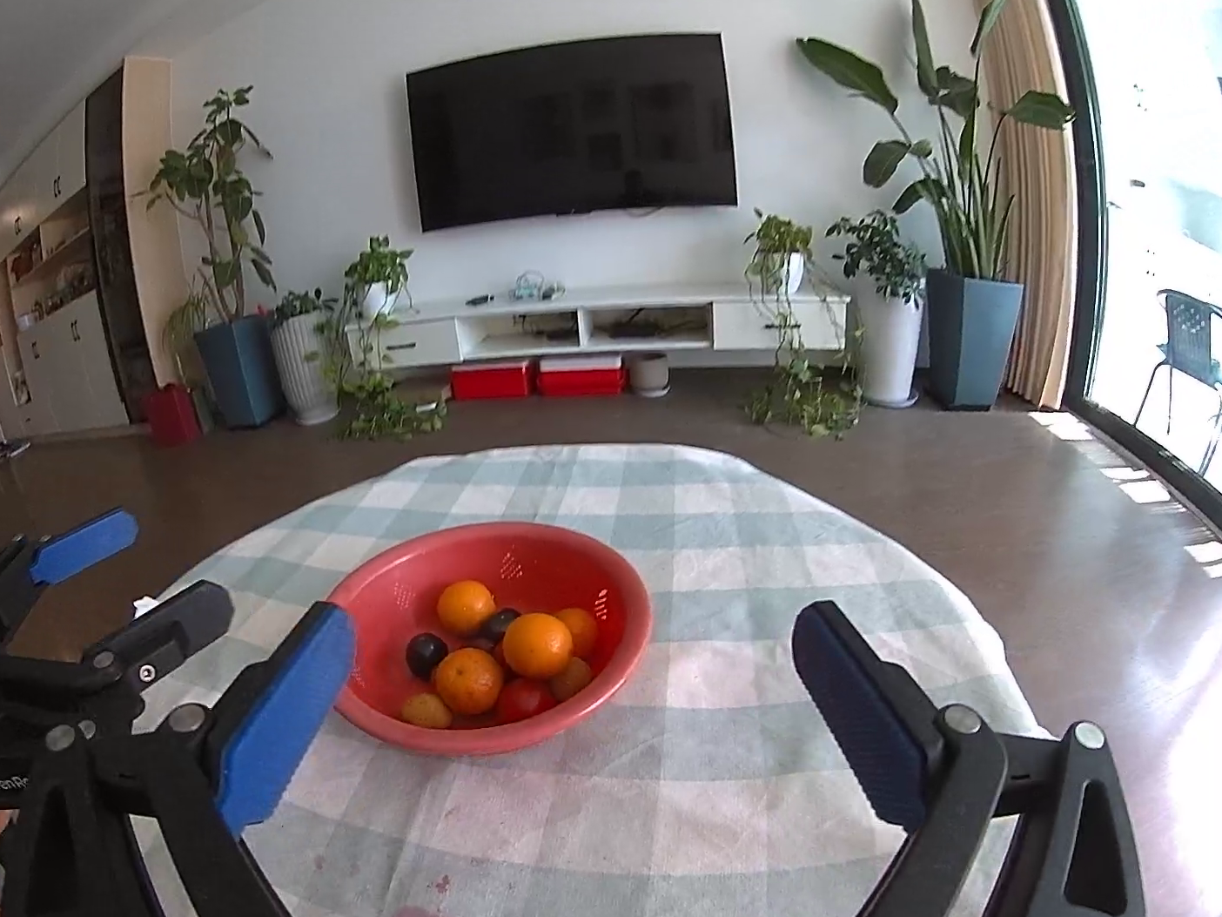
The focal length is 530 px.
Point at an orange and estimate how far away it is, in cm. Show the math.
Position in the image: (538, 644)
Endpoints: (502, 646), (573, 646)
Size in the image = 573 − 502 = 71 px
Real size ≈ 3.8 cm
Distance from the camera = focal length × real size / size in the image = 530 × 3.8 / 71 = 28.4 cm
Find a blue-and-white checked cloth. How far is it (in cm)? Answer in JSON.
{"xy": [698, 829], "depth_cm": 20.3}
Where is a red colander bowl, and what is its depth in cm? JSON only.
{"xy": [528, 565], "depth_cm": 36.8}
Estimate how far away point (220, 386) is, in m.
2.272
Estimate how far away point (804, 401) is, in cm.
178.2
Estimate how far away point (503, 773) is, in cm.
24.5
